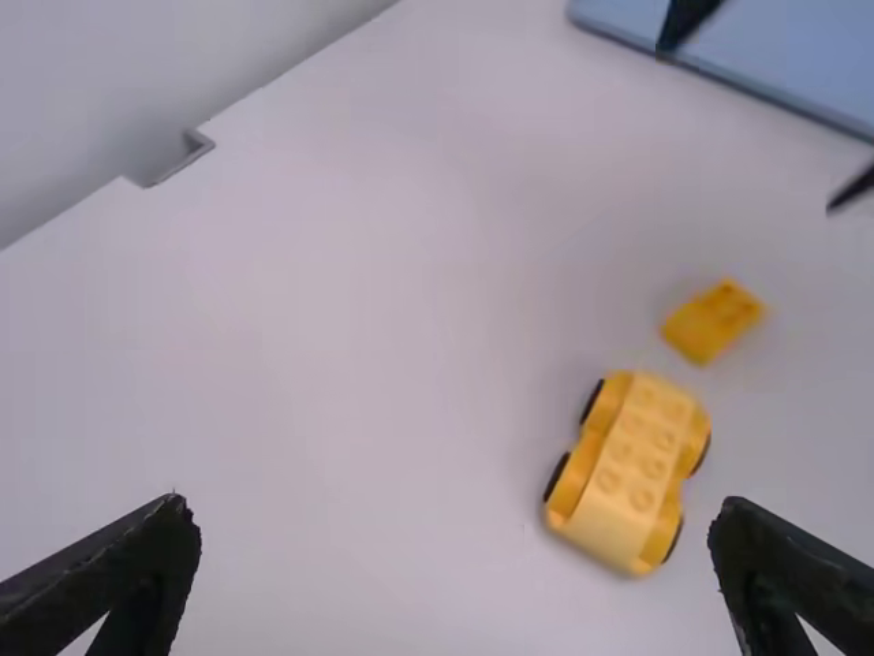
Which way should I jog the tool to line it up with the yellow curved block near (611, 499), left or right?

Right

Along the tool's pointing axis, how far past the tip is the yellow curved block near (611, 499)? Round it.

4 inches

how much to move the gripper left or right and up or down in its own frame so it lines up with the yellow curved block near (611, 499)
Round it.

3 inches right, 4 inches down

